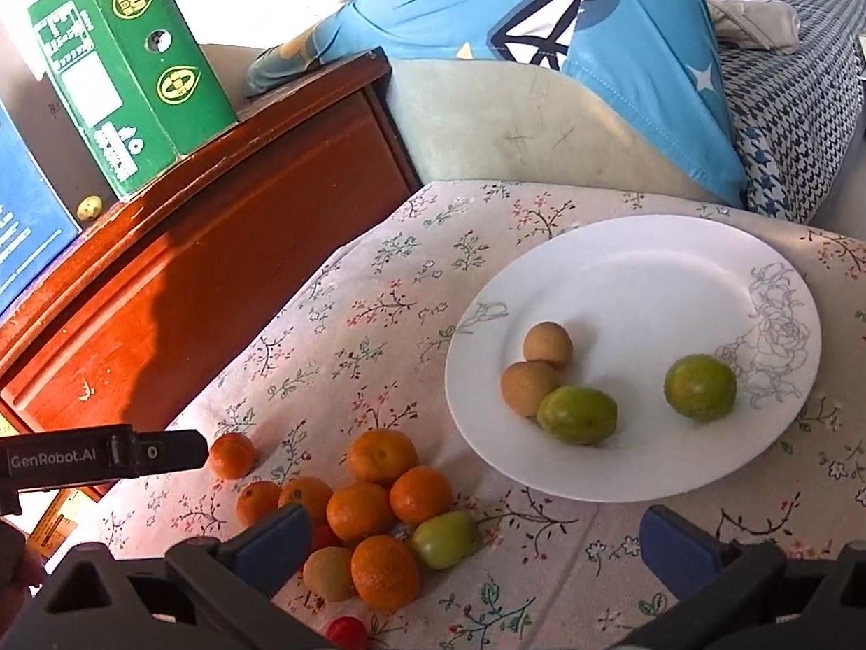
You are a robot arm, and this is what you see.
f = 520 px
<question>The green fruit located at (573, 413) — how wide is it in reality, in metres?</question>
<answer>The green fruit located at (573, 413): about 0.025 m.</answer>
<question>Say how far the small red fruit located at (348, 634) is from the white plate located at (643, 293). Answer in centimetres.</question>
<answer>Straight line: 23.8 cm.</answer>
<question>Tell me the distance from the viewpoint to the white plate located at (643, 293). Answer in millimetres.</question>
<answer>Roughly 290 mm from the viewpoint.</answer>
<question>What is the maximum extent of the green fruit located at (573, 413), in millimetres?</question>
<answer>That's around 36 mm.</answer>
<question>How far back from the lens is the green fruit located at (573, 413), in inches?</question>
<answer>8.9 in.</answer>
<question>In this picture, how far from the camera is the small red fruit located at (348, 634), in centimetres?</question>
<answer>I'd say 20.1 cm.</answer>
